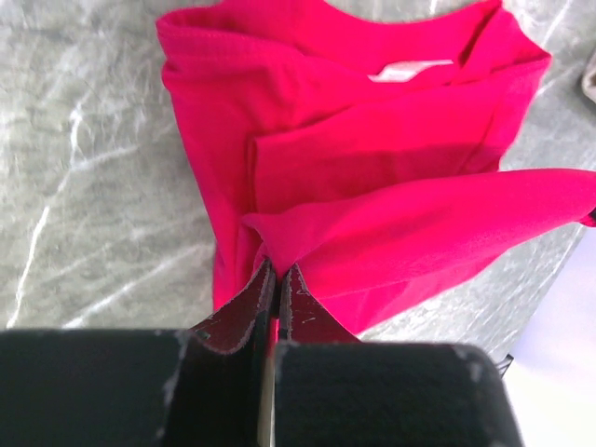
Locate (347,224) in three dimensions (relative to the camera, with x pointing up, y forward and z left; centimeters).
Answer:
(0.0, 16.5, -2.3)

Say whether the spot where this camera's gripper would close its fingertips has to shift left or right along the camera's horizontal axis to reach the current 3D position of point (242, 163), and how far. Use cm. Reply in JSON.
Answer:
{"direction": "left", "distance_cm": 2.3}

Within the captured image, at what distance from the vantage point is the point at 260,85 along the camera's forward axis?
0.580 ft

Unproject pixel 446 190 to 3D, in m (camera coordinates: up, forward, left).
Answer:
(0.018, 0.185, -0.076)

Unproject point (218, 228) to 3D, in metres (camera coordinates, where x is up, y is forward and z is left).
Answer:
(-0.001, 0.201, 0.043)

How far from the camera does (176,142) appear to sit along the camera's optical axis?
0.178m

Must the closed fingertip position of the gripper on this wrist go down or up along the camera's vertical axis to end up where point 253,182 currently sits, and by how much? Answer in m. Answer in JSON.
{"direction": "up", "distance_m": 0.041}

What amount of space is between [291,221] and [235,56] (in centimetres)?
7.7

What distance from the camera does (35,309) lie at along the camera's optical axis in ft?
0.594

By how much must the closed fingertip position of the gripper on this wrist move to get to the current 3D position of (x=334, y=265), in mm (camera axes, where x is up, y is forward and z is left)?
(0, 14, -23)

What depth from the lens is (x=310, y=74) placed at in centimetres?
18.6

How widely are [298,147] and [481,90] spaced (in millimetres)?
147

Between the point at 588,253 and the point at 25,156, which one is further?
the point at 588,253

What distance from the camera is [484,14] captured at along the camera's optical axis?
232mm

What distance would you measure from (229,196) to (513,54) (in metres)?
0.229

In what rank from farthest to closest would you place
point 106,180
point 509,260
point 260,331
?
point 509,260 → point 106,180 → point 260,331

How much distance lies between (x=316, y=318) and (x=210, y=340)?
0.087 ft

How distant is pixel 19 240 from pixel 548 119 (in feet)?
1.413

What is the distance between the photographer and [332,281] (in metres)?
0.167

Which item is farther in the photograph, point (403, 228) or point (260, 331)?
point (403, 228)

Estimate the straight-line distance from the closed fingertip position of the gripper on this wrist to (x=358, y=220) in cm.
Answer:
4.3

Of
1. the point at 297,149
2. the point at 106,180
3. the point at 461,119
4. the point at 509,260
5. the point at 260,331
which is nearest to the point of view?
the point at 260,331

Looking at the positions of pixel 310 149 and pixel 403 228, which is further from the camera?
pixel 310 149

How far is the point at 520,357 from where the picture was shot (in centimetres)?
71.4

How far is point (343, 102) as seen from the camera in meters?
0.209

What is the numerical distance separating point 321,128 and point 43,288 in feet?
0.545

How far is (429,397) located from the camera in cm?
3.0
